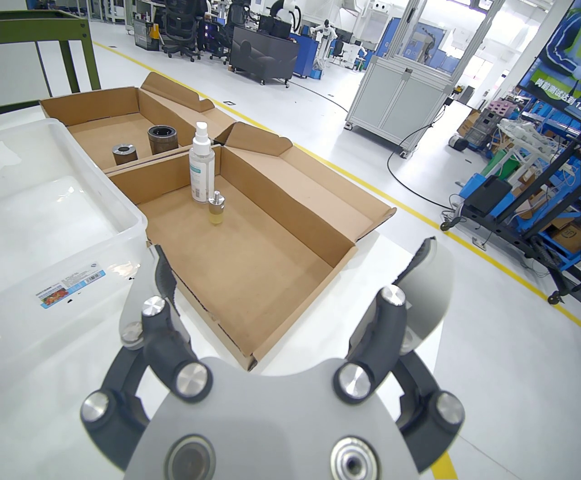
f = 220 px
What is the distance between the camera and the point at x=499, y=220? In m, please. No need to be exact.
1.77 m
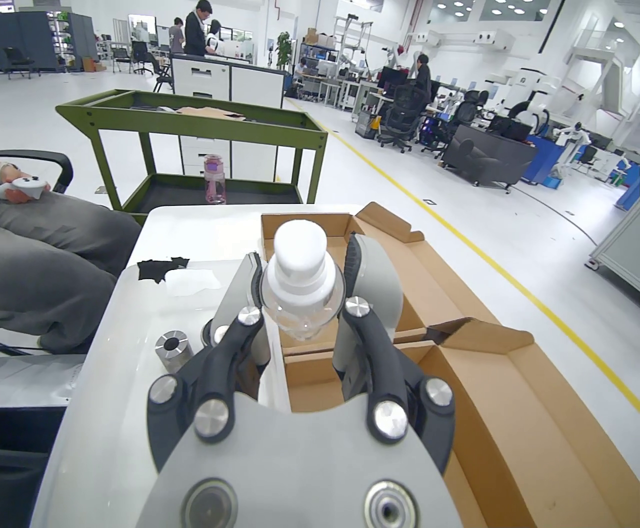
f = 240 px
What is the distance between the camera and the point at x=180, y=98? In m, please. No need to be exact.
0.85 m
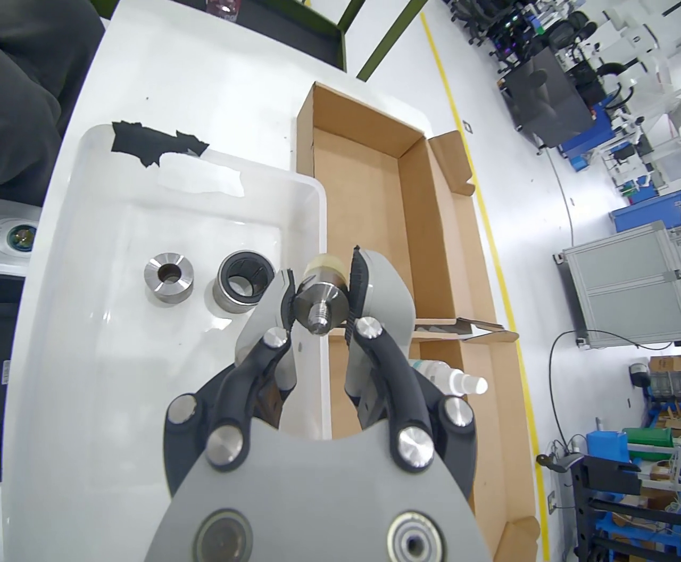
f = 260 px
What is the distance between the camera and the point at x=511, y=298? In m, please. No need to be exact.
1.84 m
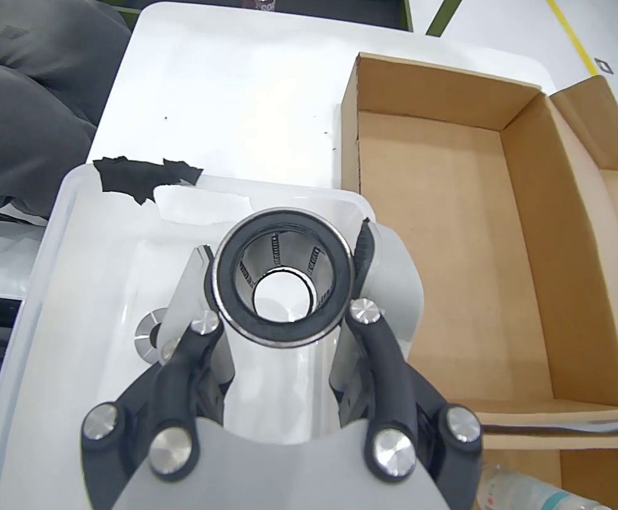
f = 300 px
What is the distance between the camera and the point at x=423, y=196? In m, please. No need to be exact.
0.32 m
